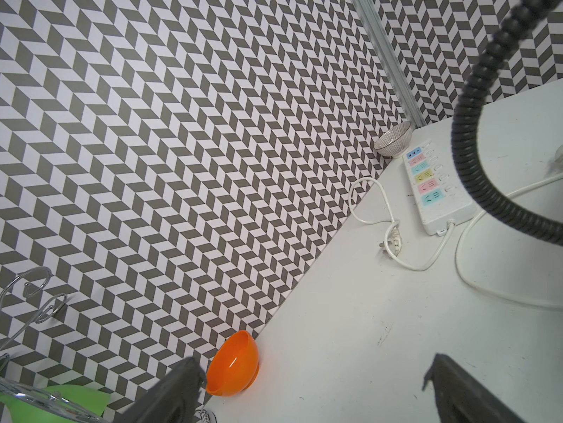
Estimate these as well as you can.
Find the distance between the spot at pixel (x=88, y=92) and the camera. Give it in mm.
~429 mm.
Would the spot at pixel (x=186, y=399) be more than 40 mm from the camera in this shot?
Yes.
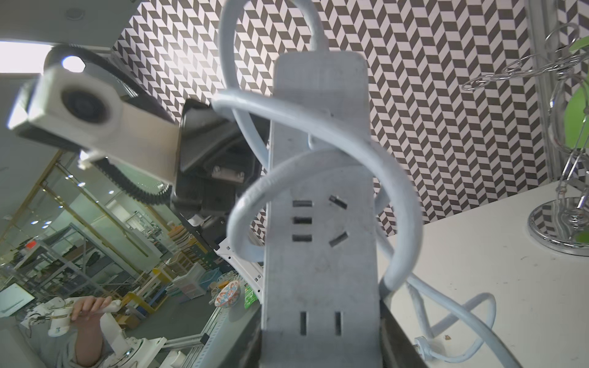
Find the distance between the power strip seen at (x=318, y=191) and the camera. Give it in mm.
~85 mm.
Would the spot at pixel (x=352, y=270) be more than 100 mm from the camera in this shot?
No.
